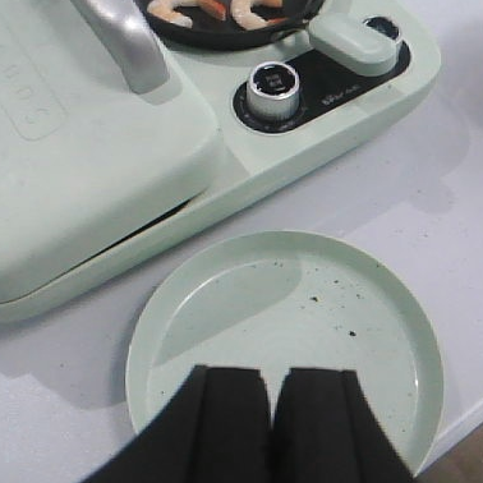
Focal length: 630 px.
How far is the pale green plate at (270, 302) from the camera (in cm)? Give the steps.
Actual size ~ 18.2 cm
Edges: (140, 320), (439, 363)
Size in pixels = sqrt((439 - 140)**2 + (363 - 320)**2) = 302 px
Depth = focal length * actual size / size in pixels = 630 * 18.2 / 302 = 38.0 cm
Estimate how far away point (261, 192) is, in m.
0.403
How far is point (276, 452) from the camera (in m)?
0.096
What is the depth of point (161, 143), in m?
0.336
